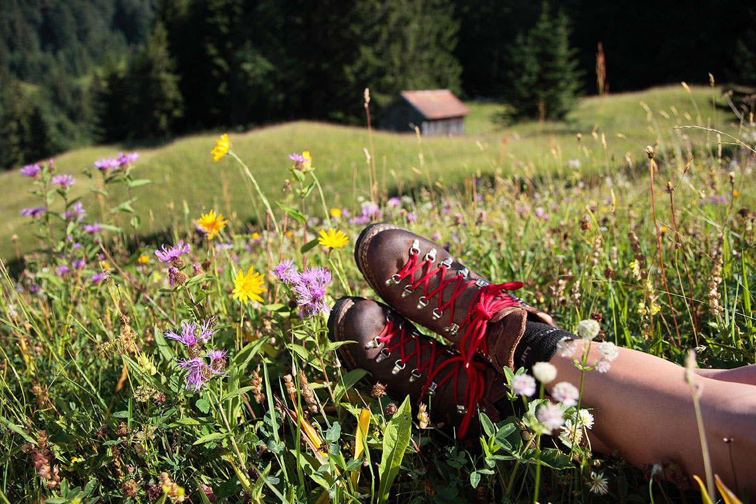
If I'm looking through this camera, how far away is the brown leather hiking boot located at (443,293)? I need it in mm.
841 millimeters

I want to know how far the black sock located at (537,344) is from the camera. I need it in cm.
70 centimeters

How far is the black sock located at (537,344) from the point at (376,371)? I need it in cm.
22 centimeters

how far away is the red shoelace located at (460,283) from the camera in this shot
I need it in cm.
84 centimeters

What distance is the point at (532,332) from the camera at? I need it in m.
0.72 meters

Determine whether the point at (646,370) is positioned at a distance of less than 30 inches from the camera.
Yes

